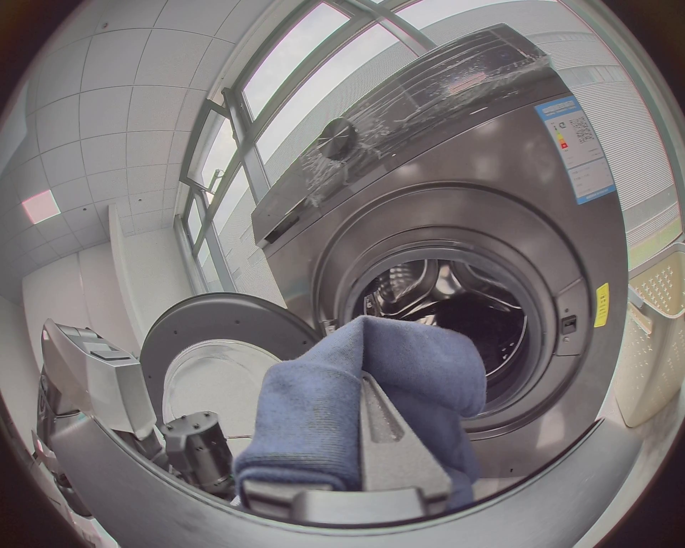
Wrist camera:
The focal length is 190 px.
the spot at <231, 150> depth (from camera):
1.53 metres
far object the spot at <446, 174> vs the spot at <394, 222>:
the spot at <394, 222>
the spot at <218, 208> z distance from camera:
2.03 metres
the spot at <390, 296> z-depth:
0.59 metres
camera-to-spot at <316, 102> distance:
0.97 metres
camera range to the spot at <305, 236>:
0.31 metres
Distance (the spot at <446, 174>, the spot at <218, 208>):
2.62 metres
